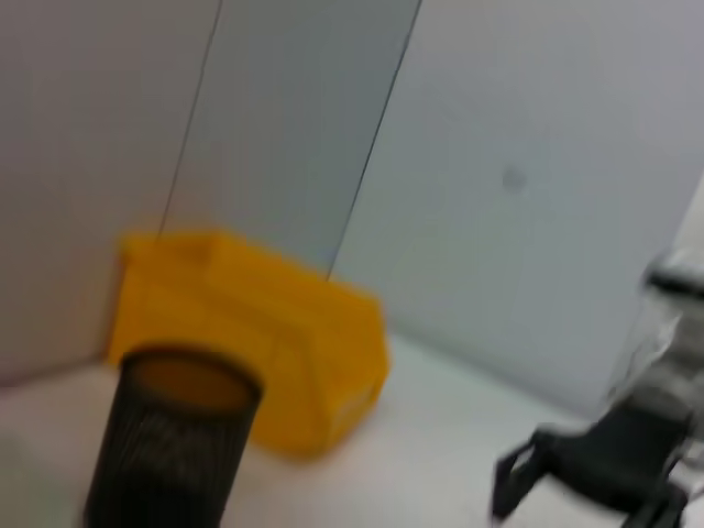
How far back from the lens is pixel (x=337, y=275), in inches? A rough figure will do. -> I'd say 37 in.
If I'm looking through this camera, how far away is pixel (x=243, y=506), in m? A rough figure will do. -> Estimated at 0.45 m.
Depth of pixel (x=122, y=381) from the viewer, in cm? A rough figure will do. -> Around 35 cm.
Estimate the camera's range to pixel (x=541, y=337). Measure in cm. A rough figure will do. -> Pixel (x=541, y=337) sits about 85 cm away.
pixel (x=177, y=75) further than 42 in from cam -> Nope
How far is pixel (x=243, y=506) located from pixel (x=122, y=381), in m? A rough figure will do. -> Close to 0.15 m.
